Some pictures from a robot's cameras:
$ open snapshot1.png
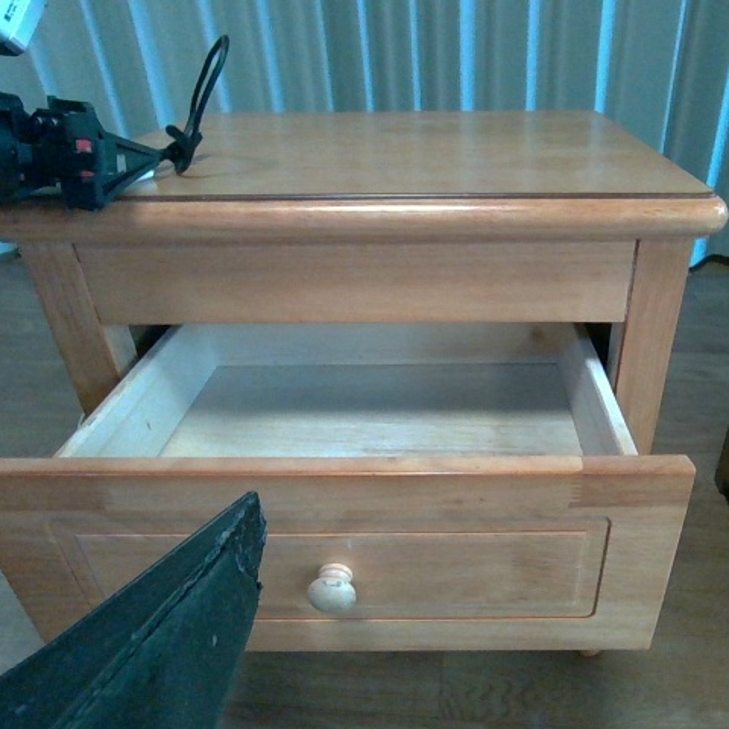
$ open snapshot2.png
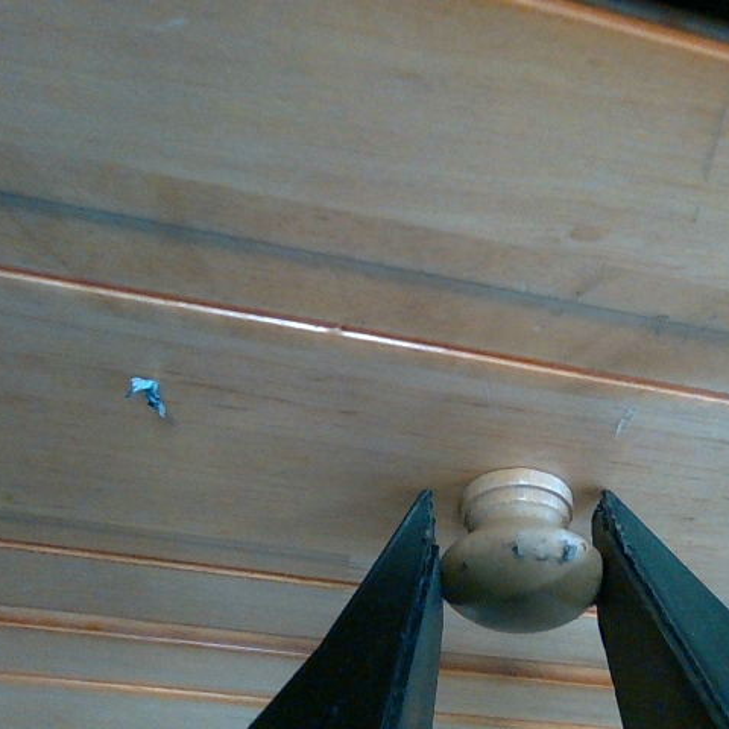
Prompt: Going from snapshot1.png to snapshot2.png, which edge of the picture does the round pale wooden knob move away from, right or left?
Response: Left.

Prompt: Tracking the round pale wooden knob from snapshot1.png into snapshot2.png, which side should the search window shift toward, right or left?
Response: Right.

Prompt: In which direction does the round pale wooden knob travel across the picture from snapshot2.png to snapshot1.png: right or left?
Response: Left.

